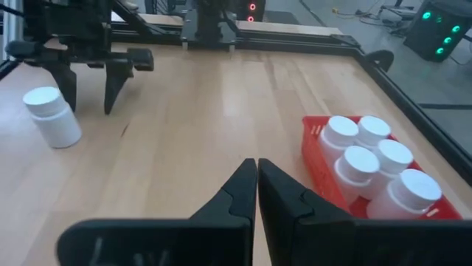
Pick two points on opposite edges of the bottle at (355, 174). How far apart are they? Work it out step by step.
True size ≈ 3.9 cm
Edge pixels: (338, 159), (367, 185)
Apparent size = √((367 − 338)² + (185 − 159)²) = 39 px
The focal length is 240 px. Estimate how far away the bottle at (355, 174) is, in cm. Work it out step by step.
Depth = focal length × true size / apparent size = 240 × 3.9 / 39 = 24.0 cm
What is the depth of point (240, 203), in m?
0.07
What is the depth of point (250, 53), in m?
0.57
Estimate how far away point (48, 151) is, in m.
0.30
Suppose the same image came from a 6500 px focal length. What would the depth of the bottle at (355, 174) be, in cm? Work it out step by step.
Depth = focal length × true size / apparent size = 6500 × 3.9 / 39 = 650.0 cm
